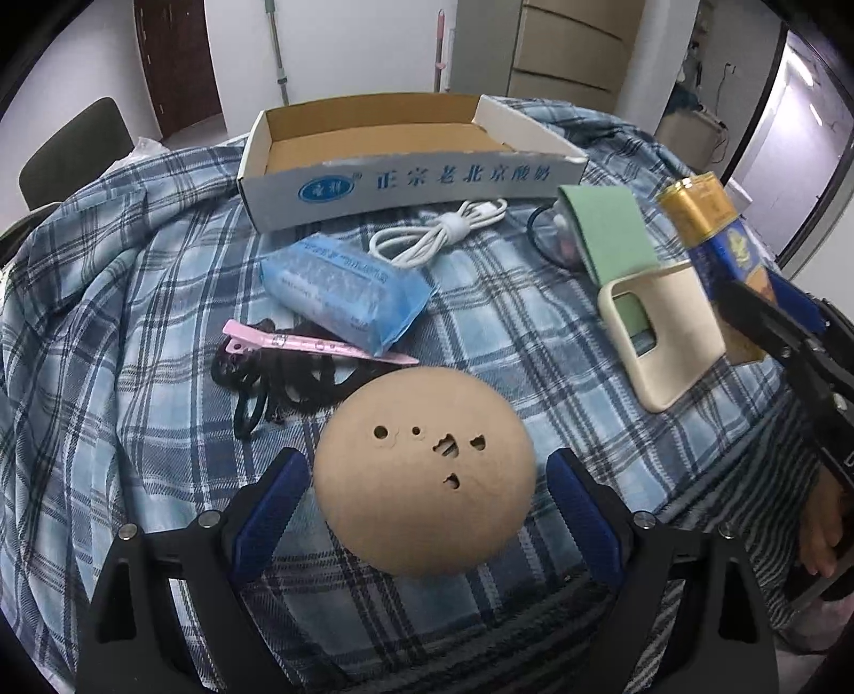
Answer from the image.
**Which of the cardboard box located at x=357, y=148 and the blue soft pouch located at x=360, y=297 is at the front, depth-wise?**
the blue soft pouch

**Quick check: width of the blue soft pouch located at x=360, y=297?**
roughly 3.6 cm

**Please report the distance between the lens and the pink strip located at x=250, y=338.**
roughly 12.5 cm

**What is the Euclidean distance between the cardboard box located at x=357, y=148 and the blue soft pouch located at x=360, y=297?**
roughly 21.0 cm

